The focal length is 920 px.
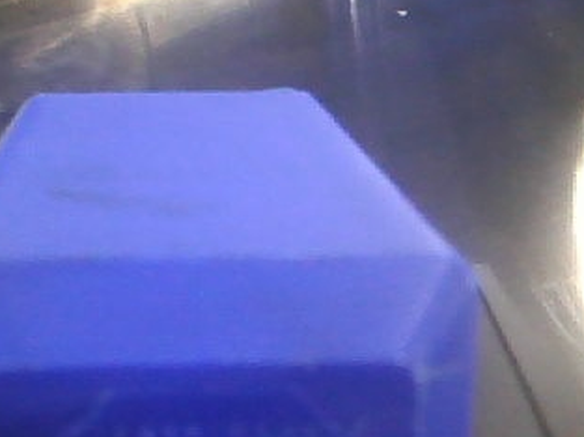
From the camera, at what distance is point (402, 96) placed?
46.6cm

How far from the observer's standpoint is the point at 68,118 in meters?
0.12

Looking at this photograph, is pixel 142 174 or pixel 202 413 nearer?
pixel 202 413

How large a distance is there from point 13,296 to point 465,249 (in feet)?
1.14

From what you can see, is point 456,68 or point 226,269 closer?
point 226,269

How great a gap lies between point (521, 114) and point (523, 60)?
4.3 cm

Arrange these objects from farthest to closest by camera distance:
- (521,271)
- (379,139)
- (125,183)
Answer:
(379,139)
(521,271)
(125,183)

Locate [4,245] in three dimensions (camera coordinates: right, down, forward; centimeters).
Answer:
(-2.3, 0.2, 7.4)

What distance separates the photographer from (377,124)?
1.479 ft

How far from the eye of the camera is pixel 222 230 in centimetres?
8.0

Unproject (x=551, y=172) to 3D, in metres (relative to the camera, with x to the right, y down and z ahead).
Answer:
(0.117, -0.022, 0.441)

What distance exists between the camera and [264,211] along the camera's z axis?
85mm

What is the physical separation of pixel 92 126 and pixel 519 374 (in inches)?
2.22

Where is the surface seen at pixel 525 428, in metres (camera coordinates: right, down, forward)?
(0.020, 0.018, 0.087)

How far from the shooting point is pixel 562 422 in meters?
0.09

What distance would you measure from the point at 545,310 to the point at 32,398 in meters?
0.34

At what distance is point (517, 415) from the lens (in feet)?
0.29

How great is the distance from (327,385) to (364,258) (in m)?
0.01

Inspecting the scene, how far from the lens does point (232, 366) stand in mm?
70

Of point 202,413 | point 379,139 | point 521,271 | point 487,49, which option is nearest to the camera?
point 202,413

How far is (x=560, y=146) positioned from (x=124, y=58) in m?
0.22

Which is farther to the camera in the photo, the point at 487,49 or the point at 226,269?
the point at 487,49

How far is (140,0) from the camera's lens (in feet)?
1.64
